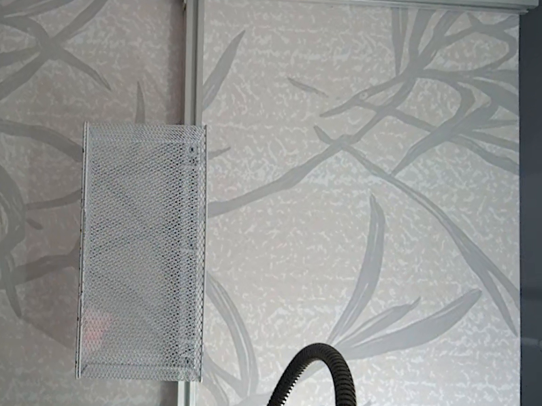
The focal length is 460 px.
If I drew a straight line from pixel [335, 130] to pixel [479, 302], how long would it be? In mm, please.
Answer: A string stretched from pixel [335, 130] to pixel [479, 302] would measure 369 millimeters.
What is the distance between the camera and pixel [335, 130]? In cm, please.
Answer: In this image, the depth of pixel [335, 130] is roughly 85.8 centimeters.
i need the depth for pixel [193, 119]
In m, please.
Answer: Along the camera's viewing axis, pixel [193, 119] is 0.764 meters out.
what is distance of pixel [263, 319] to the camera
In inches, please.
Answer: From the viewpoint of this photo, pixel [263, 319] is 30.8 inches away.
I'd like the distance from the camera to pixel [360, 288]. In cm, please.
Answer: Looking through the camera, pixel [360, 288] is about 84.1 centimeters away.
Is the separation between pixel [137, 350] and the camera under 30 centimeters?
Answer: Nope.
